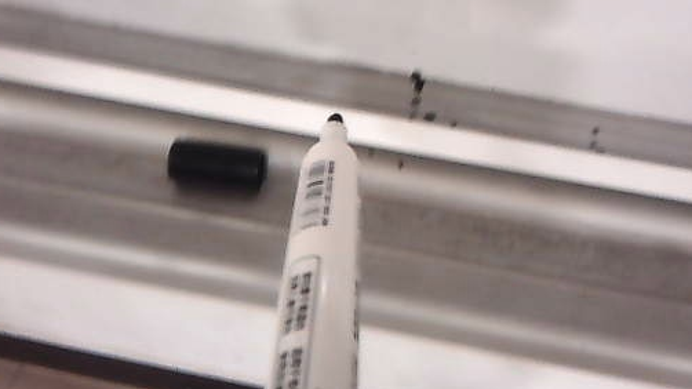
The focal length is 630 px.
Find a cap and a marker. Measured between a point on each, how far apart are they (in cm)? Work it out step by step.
Cap: at (217, 163), depth ≈ 21.7 cm
Marker: at (312, 316), depth ≈ 10.4 cm
Offset in the image plane ≈ 5.0 cm
Depth offset = 21.7 − 10.4 = 11.3 cm
Distance = √(offset in the image plane² + depth offset²) = √(5.0² + 11.3²) = 12.4 cm
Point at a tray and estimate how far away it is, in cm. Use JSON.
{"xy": [536, 246], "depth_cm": 21.5}
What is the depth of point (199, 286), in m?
0.20
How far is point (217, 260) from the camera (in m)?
0.20
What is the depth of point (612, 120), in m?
0.21
